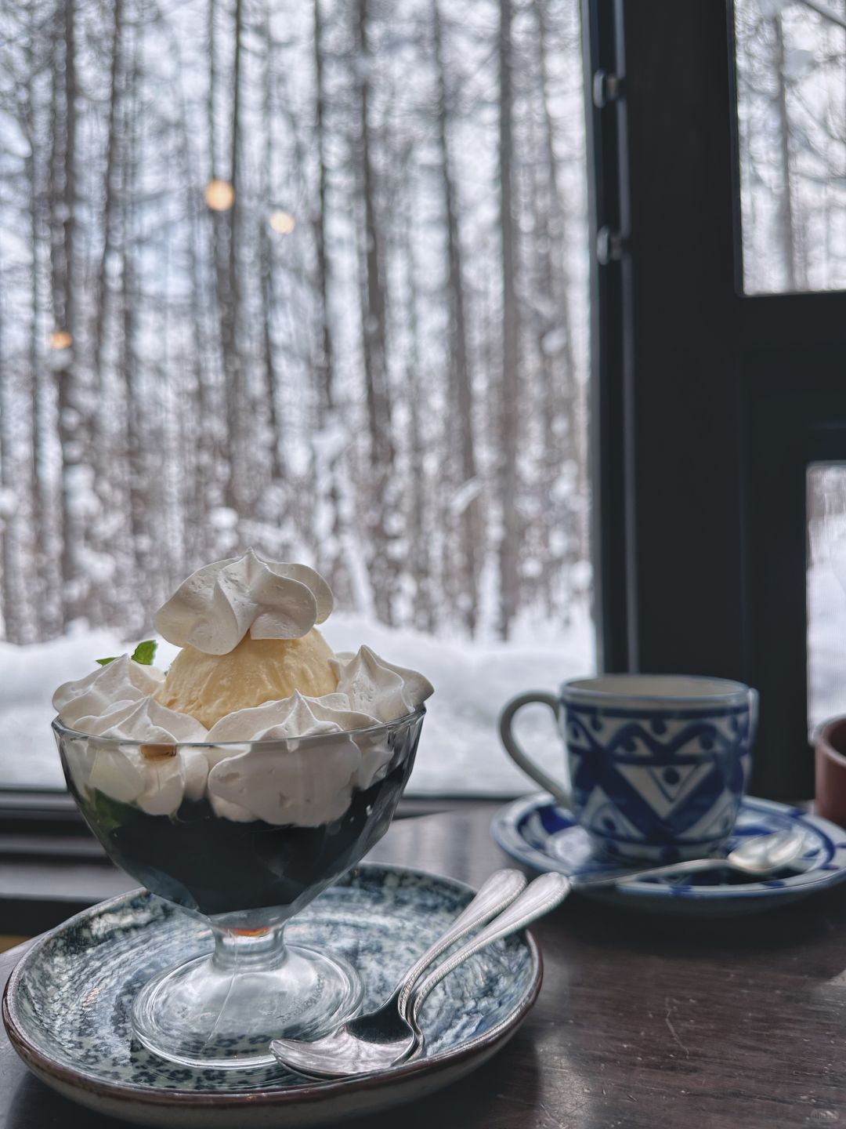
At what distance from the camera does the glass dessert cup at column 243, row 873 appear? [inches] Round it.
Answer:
It's 14 in away.
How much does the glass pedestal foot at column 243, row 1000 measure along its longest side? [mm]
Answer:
Approximately 66 mm.
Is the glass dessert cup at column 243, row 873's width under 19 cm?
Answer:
Yes.
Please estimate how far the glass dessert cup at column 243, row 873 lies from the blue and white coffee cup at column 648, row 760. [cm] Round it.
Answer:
I'd say 17 cm.
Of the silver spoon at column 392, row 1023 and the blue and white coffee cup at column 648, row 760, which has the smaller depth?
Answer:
It's the silver spoon.
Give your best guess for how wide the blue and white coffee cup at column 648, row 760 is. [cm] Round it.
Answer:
Around 9 cm, I'd say.
